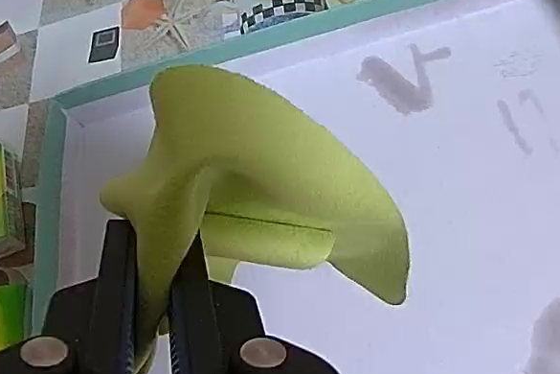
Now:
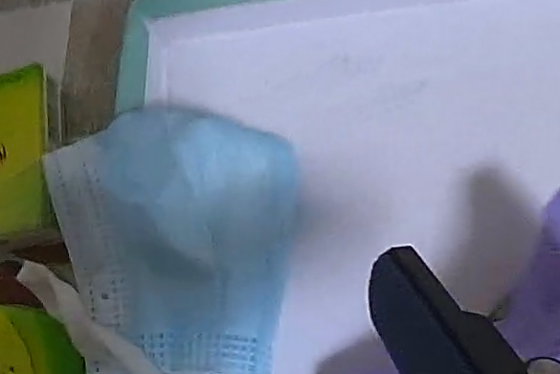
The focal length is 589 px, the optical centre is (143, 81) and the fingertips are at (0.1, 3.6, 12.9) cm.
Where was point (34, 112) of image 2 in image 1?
out of view
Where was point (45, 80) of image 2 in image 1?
[4, 152]
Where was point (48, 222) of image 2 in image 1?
[6, 236]
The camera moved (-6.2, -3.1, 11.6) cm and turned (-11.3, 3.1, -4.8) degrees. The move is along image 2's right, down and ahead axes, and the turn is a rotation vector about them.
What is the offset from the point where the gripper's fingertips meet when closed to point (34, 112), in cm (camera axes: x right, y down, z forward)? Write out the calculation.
Same point in image 1: out of view, so can't triangulate
Estimated depth ≈ 20.7 cm
Right of the camera = (x - centre x) × depth / focal length = (34 - 143) × 20.7 / 589 = -3.8 cm
Down from the camera = (y - centre y) × depth / focal length = (112 - 81) × 20.7 / 589 = 1.1 cm
From the fingertips = (right, down, depth) - fingertips = (-3.8, 1.1, 20.7) - (0.1, 3.6, 12.9) = (-3.9, -2.5, 7.8) cm
Would the fingertips close on that exact spot? no
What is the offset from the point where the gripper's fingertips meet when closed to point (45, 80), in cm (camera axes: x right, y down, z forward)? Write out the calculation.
Same point in image 1: (4, 152)
Lens distortion: small
Corrected for the turn = (4, 152) rotated by (11.3, -3.1, 4.8) degrees = (-30, 22)
Disparity in x = -30 - 45 = -75 px
Pixels from centre = -30 - 143 = -173 px
Depth = (focal length × move right - pixels from centre × move ahead) / disparity = (589 × (-6.2) - (-173) × 11.6) / (-75) = (-3651.8 - (-2006.8)) / (-75) = -1645 / (-75) = 21.9 cm
Right of the camera = (x - centre x) × depth / focal length = (45 - 143) × 21.9 / 589 = -3.6 cm
Down from the camera = (y - centre y) × depth / focal length = (80 - 81) × 21.9 / 589 = 0.0 cm
From the fingertips = (right, down, depth) - fingertips = (-3.6, 0.0, 21.9) - (0.1, 3.6, 12.9) = (-3.7, -3.6, 9.0) cm
Would the fingertips close on that exact spot? no
